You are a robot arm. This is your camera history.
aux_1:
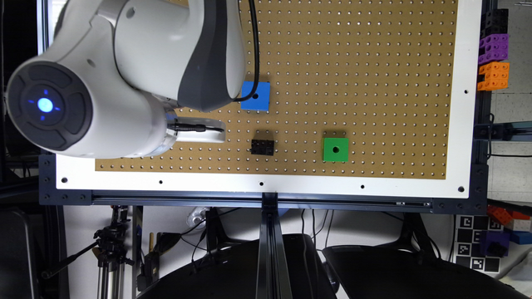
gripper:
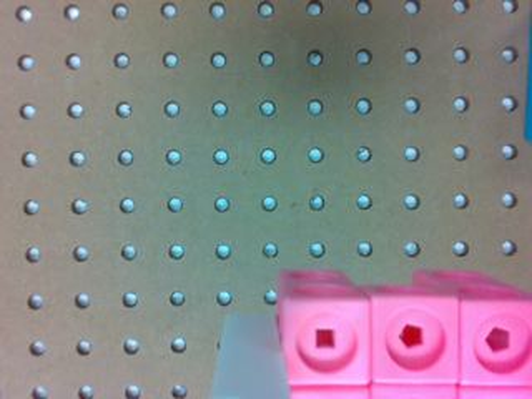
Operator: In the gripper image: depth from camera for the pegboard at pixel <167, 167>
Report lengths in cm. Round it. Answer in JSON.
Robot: {"result_cm": 27}
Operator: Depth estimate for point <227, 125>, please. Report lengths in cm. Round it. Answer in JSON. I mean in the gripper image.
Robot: {"result_cm": 27}
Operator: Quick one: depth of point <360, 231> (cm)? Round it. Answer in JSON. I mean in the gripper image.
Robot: {"result_cm": 27}
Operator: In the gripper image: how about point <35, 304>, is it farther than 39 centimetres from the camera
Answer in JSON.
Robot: {"result": false}
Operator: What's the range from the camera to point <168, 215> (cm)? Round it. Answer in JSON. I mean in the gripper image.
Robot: {"result_cm": 27}
